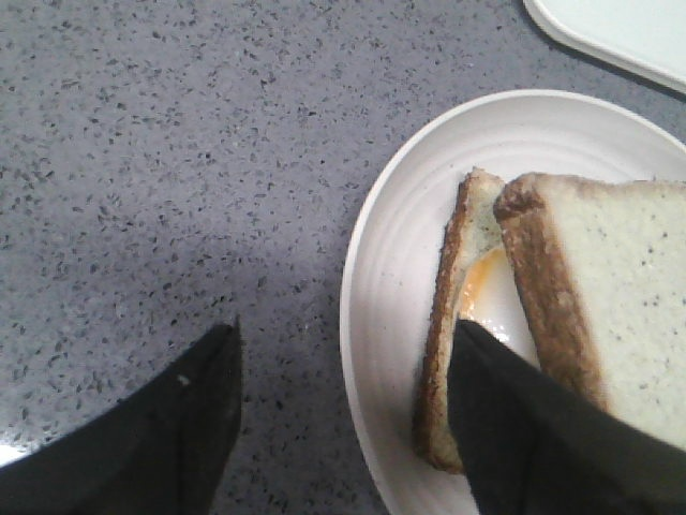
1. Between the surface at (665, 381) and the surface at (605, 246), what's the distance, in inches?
They're about 1.7 inches apart.
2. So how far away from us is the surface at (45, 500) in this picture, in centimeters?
It's about 5.9 centimeters away.
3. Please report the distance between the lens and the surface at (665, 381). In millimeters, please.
Roughly 158 millimeters.
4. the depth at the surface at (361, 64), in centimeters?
It's roughly 23.0 centimeters from the lens.
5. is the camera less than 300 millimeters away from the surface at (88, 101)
Yes
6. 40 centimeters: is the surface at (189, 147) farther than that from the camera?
No
